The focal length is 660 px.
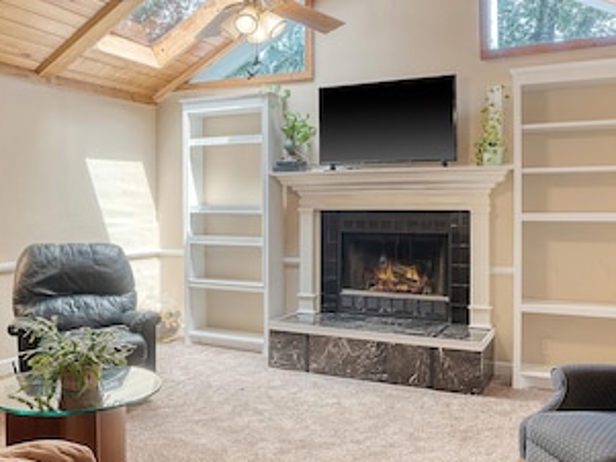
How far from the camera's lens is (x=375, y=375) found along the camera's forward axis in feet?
15.7

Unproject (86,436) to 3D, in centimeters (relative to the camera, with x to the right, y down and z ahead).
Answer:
(-96, 89, 281)

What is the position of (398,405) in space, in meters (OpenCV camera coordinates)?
(0.56, 1.10, 4.24)

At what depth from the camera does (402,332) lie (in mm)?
4785

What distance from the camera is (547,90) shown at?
4824mm

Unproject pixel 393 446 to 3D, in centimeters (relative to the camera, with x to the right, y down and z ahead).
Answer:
(44, 114, 355)

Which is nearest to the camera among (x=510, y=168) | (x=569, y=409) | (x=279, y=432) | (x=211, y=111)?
(x=569, y=409)

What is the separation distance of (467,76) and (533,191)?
3.26 feet

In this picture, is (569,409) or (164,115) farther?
(164,115)

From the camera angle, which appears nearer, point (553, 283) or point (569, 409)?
point (569, 409)

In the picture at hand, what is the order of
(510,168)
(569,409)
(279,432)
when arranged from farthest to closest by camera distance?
1. (510,168)
2. (279,432)
3. (569,409)

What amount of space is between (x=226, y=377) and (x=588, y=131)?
314 centimetres

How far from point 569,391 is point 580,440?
0.40 metres

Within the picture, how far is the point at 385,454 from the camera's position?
11.3 feet

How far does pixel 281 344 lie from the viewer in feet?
16.8

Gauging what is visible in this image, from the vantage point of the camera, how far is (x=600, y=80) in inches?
182

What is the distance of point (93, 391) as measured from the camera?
2818mm

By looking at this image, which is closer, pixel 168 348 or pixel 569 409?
pixel 569 409

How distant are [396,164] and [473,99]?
0.76 metres

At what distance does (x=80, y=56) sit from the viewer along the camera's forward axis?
5039 mm

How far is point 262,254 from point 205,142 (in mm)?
1110

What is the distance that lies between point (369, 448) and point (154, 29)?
3890 mm

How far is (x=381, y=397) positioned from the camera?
4.41 metres
